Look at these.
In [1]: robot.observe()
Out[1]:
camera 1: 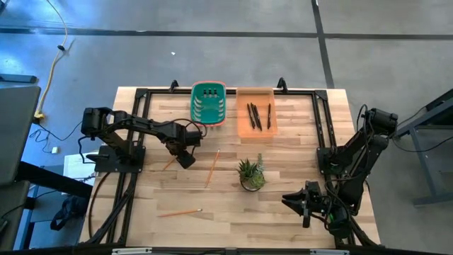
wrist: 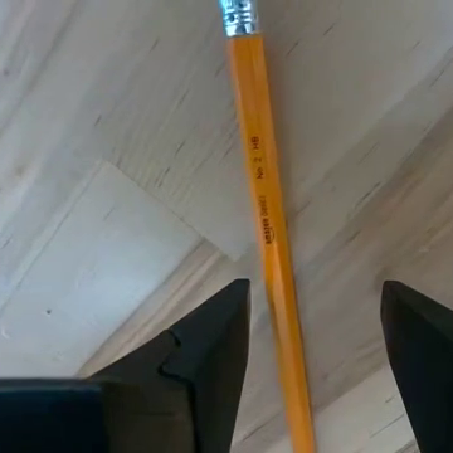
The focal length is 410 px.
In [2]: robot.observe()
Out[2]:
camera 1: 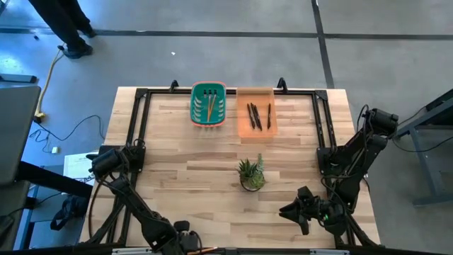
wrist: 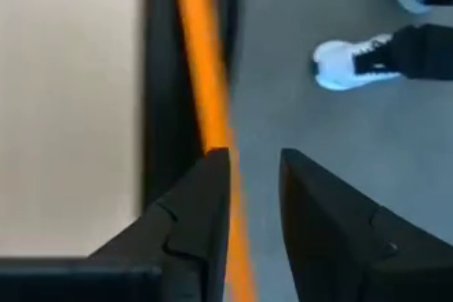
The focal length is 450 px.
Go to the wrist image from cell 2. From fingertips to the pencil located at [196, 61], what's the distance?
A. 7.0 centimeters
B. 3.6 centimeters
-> B.
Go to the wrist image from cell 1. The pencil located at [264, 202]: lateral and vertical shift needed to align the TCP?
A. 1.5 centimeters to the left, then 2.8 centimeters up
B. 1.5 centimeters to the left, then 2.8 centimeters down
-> A.
